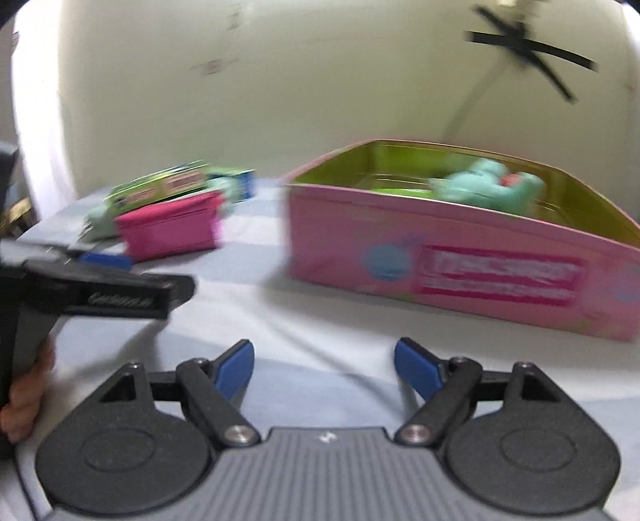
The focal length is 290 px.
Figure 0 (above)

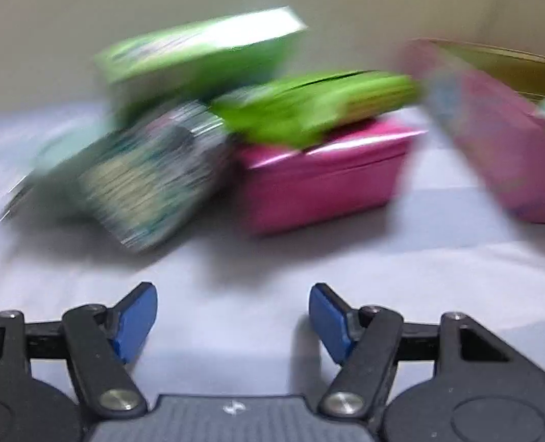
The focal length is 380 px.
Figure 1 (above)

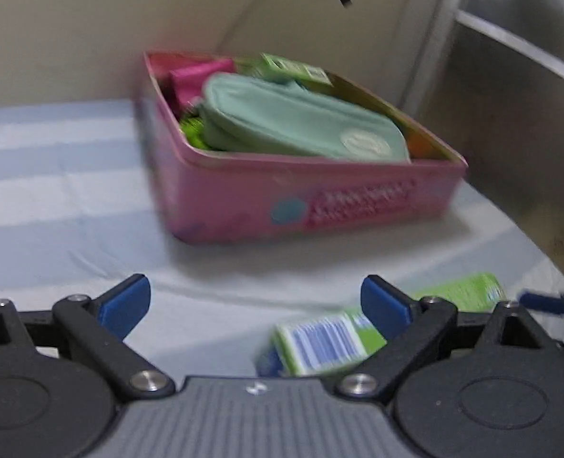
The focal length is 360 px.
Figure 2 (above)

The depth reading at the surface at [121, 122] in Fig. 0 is 46.5 centimetres.
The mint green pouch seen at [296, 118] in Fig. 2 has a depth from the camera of 31.9 centimetres.
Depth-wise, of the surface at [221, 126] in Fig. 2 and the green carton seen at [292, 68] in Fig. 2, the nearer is the surface at [221, 126] in Fig. 2.
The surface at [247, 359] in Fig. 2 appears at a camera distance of 21.5 centimetres.
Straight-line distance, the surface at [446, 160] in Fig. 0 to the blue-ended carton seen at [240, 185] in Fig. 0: 27.7 centimetres.
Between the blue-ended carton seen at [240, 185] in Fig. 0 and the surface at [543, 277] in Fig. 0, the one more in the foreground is the surface at [543, 277] in Fig. 0.
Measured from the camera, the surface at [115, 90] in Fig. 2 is 37.8 centimetres away.
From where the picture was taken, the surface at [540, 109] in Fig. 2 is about 47.8 centimetres away.
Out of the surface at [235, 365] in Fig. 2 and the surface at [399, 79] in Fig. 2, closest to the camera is the surface at [235, 365] in Fig. 2.
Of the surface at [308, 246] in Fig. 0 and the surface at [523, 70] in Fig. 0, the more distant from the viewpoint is the surface at [523, 70] in Fig. 0.
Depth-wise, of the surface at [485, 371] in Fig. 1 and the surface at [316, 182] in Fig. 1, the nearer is the surface at [485, 371] in Fig. 1.
